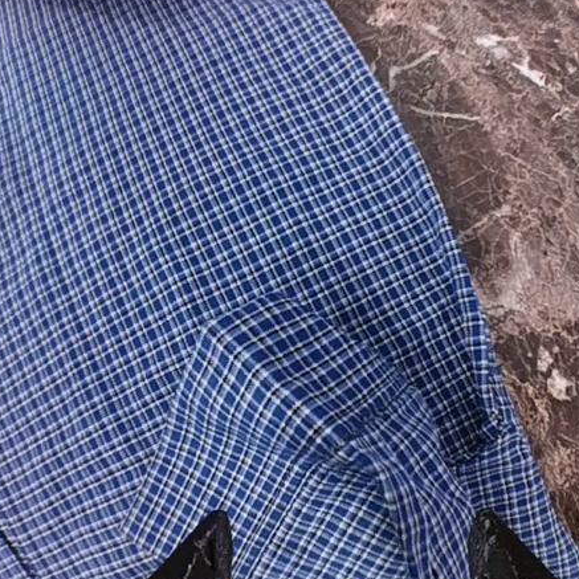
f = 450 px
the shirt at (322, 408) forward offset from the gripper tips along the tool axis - 46 millimetres
